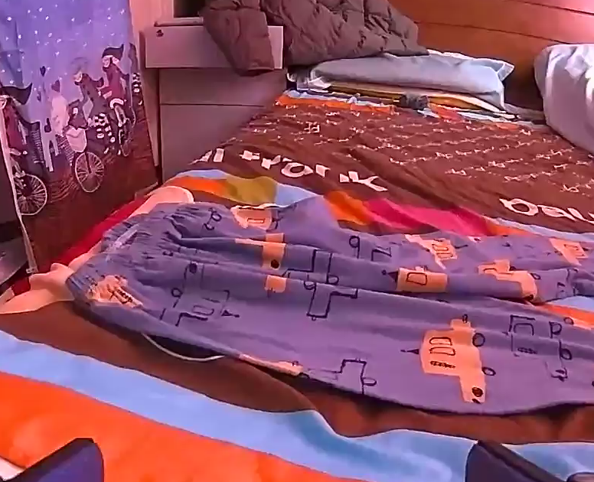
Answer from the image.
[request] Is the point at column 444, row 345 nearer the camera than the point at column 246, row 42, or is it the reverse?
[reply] the point at column 444, row 345
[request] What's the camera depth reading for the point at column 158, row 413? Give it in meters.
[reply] approximately 0.275 metres
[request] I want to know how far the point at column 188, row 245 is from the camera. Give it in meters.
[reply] approximately 0.475 metres
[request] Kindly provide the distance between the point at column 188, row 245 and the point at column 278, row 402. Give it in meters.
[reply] approximately 0.211 metres
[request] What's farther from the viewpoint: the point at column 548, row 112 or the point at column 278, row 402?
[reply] the point at column 548, row 112
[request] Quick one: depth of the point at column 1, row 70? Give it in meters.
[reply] approximately 0.900 metres
